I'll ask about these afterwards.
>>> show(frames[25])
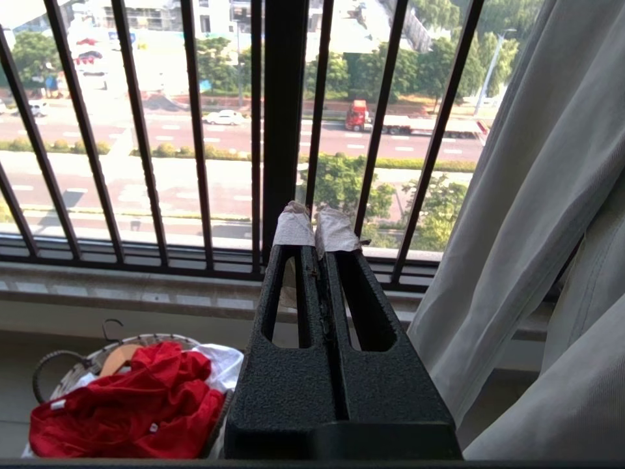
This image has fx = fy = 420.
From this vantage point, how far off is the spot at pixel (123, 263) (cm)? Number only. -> 117.9
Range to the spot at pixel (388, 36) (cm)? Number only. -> 81.5
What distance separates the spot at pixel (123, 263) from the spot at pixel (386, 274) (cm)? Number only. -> 74.8
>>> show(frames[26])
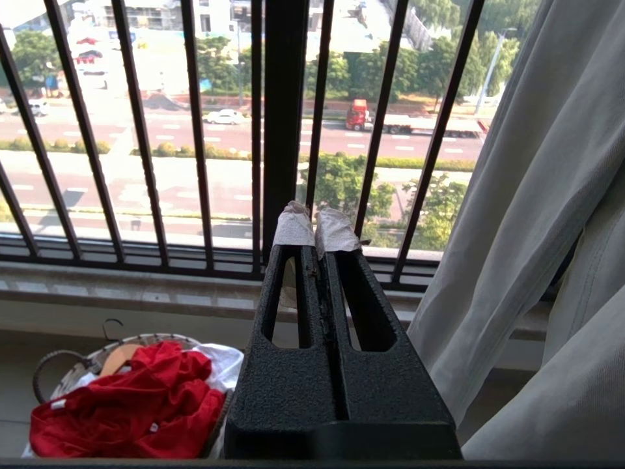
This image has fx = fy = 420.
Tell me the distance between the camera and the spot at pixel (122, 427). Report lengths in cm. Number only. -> 67.2
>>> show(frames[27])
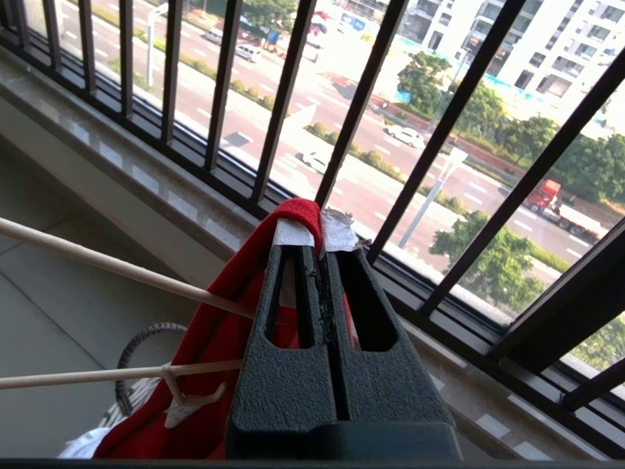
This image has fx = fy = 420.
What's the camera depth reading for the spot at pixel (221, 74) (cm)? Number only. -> 79.7
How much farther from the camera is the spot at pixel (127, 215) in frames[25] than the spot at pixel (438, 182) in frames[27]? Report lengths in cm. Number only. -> 45.0
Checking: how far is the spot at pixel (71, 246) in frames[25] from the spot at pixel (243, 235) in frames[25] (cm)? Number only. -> 48.8
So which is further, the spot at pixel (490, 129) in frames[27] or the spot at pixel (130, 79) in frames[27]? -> spot at pixel (130, 79) in frames[27]
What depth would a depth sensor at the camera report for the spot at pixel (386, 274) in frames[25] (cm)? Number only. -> 118.9
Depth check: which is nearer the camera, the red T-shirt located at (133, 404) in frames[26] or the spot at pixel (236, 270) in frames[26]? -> red T-shirt located at (133, 404) in frames[26]
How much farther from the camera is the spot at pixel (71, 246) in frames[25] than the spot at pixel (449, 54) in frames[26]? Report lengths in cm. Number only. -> 31.2
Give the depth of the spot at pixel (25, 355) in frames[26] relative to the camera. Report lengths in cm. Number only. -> 128.7
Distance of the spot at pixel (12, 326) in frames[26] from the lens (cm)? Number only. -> 129.7
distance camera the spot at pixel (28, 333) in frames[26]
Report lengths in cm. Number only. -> 131.1
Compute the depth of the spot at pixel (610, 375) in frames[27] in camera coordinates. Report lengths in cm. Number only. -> 65.5
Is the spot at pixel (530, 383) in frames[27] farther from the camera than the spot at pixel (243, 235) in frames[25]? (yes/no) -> No.
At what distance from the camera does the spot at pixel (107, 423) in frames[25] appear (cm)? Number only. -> 67.4
